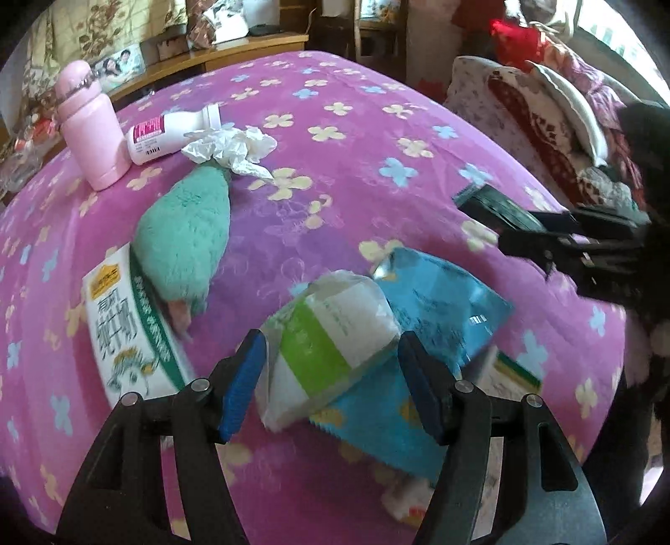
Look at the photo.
[request] Distance of the point at (367, 372) from the lens in metres?
[reply] 0.107
[request] What's the range from the camera to the point at (353, 66) in metres?
[reply] 0.417
[request] From the point at (367, 372), how far is the point at (423, 159) in metres?
[reply] 0.222
[request] Looking at this photo, what's the depth of the point at (287, 166) in metres?
[reply] 0.217
